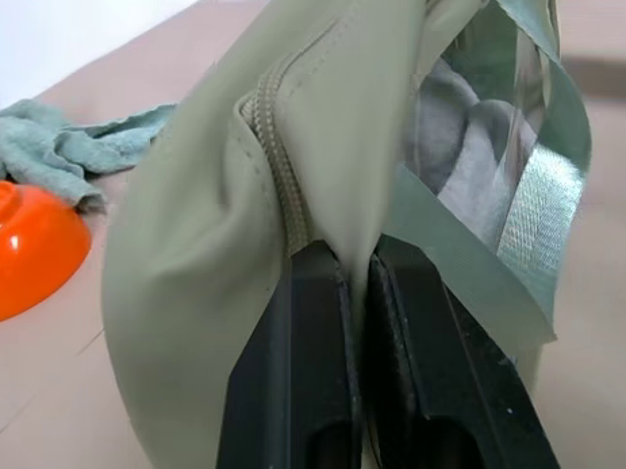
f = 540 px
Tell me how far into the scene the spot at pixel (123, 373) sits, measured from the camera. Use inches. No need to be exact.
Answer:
Approximately 4 in
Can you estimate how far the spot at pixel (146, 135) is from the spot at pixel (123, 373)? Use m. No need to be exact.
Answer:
Approximately 0.36 m
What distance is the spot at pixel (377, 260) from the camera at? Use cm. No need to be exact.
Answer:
Approximately 8 cm
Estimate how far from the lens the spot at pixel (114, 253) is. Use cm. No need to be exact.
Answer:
Approximately 11 cm
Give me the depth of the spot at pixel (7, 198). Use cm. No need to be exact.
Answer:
Approximately 34 cm
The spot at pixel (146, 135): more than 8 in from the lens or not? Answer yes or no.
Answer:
Yes
